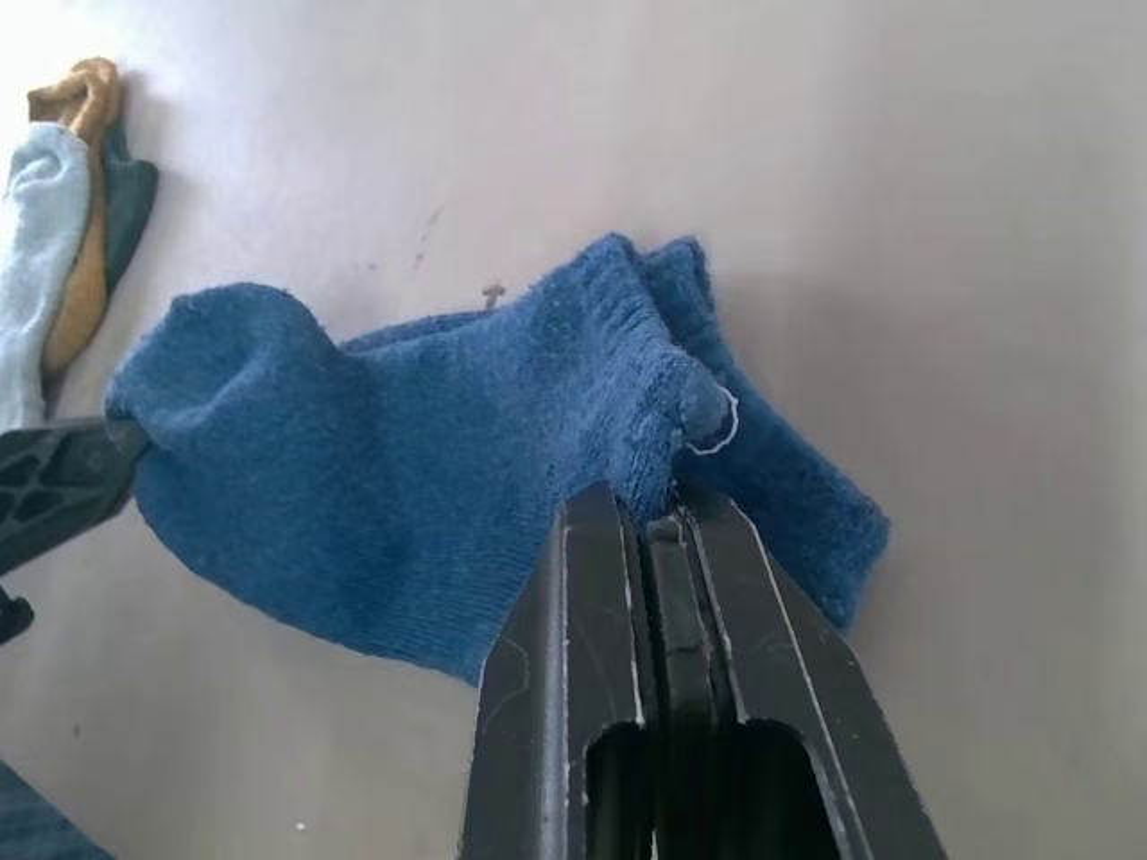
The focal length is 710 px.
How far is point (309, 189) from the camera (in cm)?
25.3
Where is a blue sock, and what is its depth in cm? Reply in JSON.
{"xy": [368, 491], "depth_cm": 15.0}
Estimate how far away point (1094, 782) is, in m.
0.101
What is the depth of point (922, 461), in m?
0.122
